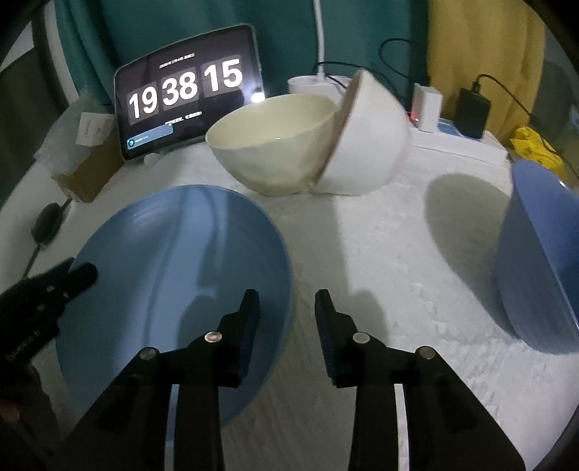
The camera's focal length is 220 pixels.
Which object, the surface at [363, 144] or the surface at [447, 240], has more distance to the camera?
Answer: As for the surface at [363, 144] and the surface at [447, 240], the farther away is the surface at [447, 240].
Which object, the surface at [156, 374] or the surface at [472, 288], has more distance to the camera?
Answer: As for the surface at [156, 374] and the surface at [472, 288], the farther away is the surface at [472, 288].
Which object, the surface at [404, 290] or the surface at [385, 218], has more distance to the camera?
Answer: As for the surface at [404, 290] and the surface at [385, 218], the farther away is the surface at [385, 218].
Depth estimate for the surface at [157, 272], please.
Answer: Relative to the camera, the surface at [157, 272] sits at a depth of 153 mm.
